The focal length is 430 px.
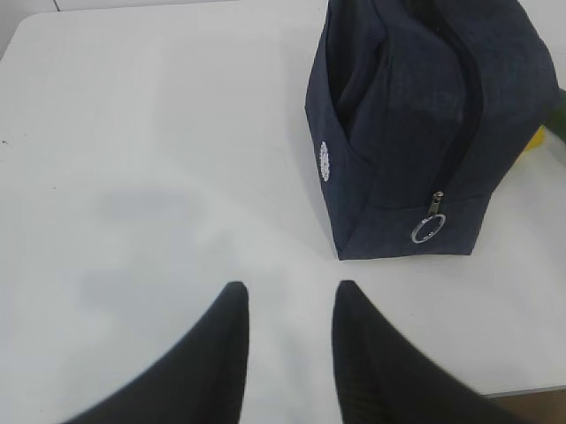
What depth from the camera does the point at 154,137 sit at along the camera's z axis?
1.535 ft

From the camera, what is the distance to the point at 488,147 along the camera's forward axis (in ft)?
0.935

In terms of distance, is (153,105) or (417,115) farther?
(153,105)

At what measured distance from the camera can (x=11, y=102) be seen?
0.504 m

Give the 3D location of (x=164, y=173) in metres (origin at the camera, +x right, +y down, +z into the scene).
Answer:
(-0.119, -0.024, 0.437)

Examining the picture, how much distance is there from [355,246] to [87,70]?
401mm

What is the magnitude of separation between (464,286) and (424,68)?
19.0 cm

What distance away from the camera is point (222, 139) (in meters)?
0.465

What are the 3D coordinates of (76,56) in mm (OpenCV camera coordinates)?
(-261, -178, 555)

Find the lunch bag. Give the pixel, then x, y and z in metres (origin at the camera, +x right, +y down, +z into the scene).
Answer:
(407,116), at (0.076, -0.050, 0.268)

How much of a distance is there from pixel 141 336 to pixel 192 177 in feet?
0.525

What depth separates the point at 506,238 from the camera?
38.8cm

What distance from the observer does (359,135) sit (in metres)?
0.296

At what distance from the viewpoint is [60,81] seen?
52.6 centimetres

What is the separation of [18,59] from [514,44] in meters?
0.559

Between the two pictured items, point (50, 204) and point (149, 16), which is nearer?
point (50, 204)

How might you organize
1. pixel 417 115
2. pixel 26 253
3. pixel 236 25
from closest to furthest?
pixel 417 115
pixel 26 253
pixel 236 25

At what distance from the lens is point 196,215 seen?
0.405m
